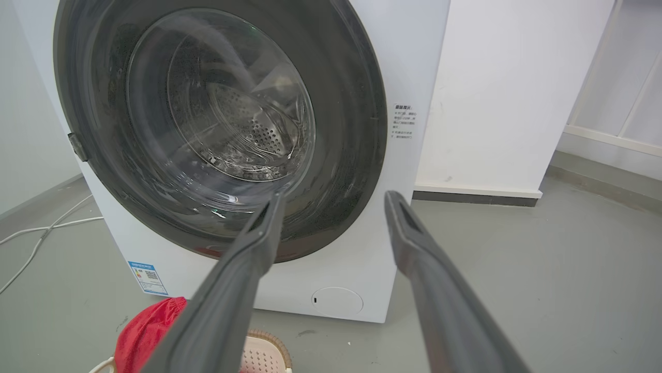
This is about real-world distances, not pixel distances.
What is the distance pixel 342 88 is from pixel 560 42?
0.752 m

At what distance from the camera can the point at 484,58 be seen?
0.709 m

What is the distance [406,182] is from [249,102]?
0.280 meters

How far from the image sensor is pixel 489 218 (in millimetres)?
936

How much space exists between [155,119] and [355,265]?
437 millimetres

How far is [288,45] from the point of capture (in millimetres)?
300

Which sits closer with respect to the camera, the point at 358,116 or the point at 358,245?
the point at 358,116

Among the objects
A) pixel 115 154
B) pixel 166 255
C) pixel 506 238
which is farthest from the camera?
pixel 506 238

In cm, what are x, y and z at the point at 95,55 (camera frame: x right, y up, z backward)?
(-32.7, 18.0, -34.2)

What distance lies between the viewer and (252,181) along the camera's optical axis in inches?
18.76

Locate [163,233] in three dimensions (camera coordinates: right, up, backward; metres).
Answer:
(-0.314, -0.093, -0.477)

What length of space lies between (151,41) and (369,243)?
0.459m

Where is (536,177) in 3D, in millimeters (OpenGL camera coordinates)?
(704, 23, -852)

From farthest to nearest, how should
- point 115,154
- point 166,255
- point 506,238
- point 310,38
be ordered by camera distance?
point 506,238 → point 166,255 → point 115,154 → point 310,38

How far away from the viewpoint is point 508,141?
811mm

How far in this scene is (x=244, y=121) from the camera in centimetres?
43.7

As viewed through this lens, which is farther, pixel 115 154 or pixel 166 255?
pixel 166 255

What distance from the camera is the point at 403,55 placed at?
0.291m

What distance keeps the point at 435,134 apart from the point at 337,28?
26.65 inches

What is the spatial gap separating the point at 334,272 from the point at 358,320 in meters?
0.163

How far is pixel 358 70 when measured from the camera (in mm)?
276

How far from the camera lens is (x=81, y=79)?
1.161 feet

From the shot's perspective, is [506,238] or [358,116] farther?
[506,238]
